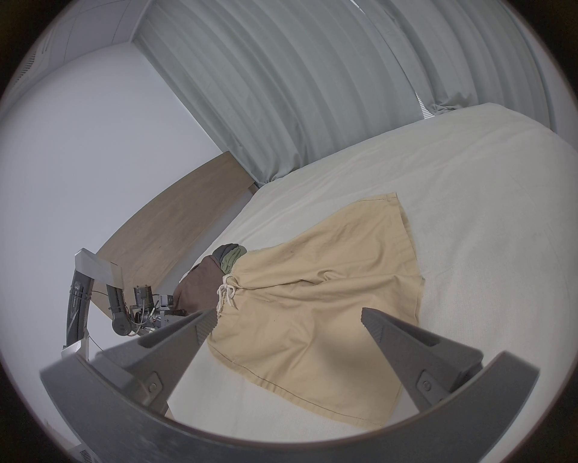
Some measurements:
**Question:** what is distance of the spot at pixel (386, 246) to the camera
Use a full sentence.
**Answer:** The range from the camera to the spot at pixel (386, 246) is 24.4 cm.

**Question:** Tell me the distance between the spot at pixel (418, 295) and the spot at pixel (309, 254). Reply in plain English.
**Answer:** Straight-line distance, the spot at pixel (418, 295) to the spot at pixel (309, 254): 20.9 cm.

**Question:** Looking at this photo, what's the depth of the spot at pixel (211, 102)? Use a full sentence.
**Answer:** The depth at the spot at pixel (211, 102) is 98.6 cm.

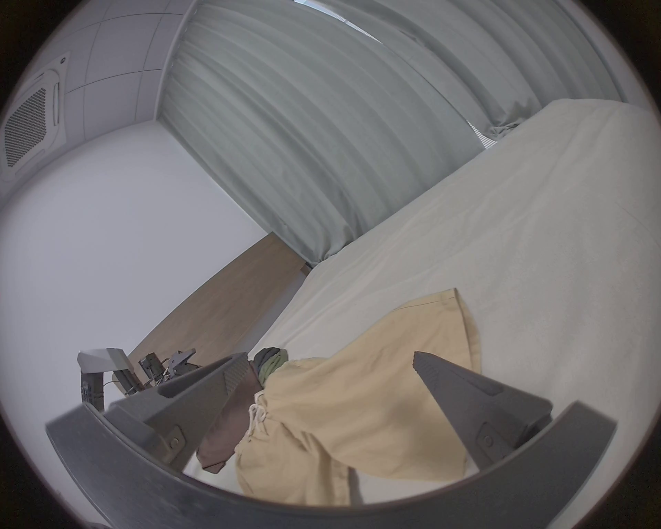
**Question:** what is distance of the spot at pixel (366, 190) to the camera
Use a full sentence.
**Answer:** The range from the camera to the spot at pixel (366, 190) is 100.8 cm.

**Question:** Tell me the distance between the spot at pixel (452, 154) and the spot at pixel (306, 220). Reply in plain English.
**Answer:** Straight-line distance, the spot at pixel (452, 154) to the spot at pixel (306, 220): 102.5 cm.

**Question:** Looking at this photo, what's the depth of the spot at pixel (260, 213)? Use a full sentence.
**Answer:** The depth at the spot at pixel (260, 213) is 138.0 cm.

